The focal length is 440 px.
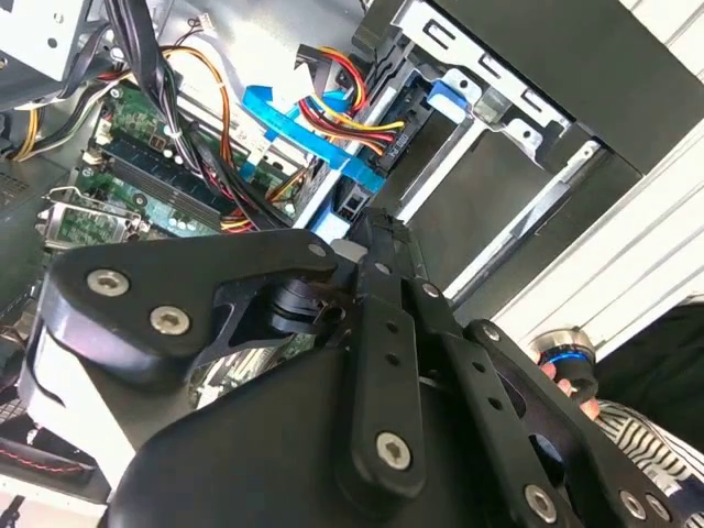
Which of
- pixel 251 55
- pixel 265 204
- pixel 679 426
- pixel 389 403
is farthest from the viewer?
pixel 679 426

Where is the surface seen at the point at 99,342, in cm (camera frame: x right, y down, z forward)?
(-3.7, 1.2, 6.4)

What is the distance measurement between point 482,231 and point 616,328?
292 millimetres

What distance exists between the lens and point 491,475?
6.9 cm

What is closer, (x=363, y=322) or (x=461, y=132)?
(x=363, y=322)

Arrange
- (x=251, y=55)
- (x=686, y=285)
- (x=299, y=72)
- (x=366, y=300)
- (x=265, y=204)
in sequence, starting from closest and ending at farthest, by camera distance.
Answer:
(x=366, y=300) < (x=299, y=72) < (x=265, y=204) < (x=251, y=55) < (x=686, y=285)

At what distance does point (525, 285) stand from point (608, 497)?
13.9 centimetres

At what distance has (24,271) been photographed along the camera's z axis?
373 mm

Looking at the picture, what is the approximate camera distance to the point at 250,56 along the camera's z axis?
0.313 m

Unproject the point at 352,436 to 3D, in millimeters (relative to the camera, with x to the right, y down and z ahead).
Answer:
(0, 25, 62)

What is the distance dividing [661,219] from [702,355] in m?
0.391

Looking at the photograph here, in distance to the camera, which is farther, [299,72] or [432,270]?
[432,270]

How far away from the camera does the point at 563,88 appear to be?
0.161m

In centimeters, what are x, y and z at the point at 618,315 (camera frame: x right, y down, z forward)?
(27.6, 5.5, 44.4)

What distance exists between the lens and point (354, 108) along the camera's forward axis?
24.5 cm

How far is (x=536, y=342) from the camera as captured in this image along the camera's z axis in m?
0.459

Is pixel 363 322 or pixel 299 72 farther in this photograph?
pixel 299 72

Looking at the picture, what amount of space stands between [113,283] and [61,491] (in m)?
0.336

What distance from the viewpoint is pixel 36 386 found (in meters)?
0.072

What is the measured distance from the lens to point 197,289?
0.080 metres

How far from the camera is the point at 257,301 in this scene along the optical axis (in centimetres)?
10.5

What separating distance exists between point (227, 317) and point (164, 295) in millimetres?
22

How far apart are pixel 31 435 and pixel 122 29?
11.57 inches
